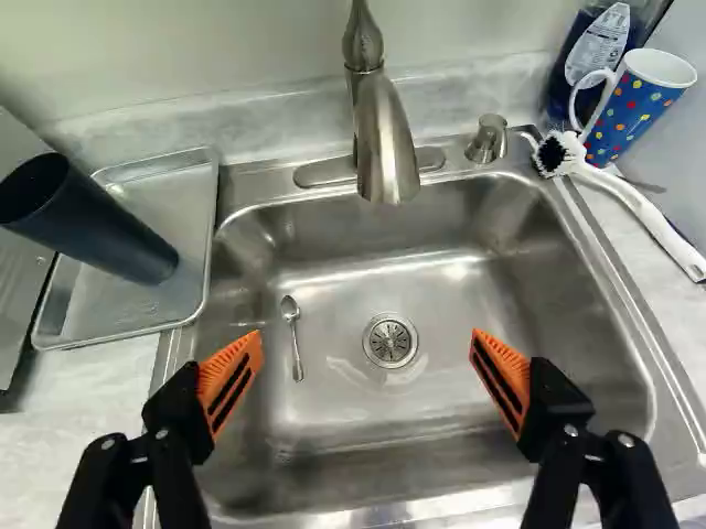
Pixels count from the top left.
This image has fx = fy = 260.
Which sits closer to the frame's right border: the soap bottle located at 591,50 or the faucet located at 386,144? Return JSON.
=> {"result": "the soap bottle"}
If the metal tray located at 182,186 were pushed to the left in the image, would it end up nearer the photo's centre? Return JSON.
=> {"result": "no"}
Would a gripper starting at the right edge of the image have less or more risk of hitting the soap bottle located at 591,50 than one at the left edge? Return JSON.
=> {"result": "more"}
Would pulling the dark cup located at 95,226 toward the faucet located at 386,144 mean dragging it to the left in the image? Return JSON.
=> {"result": "no"}
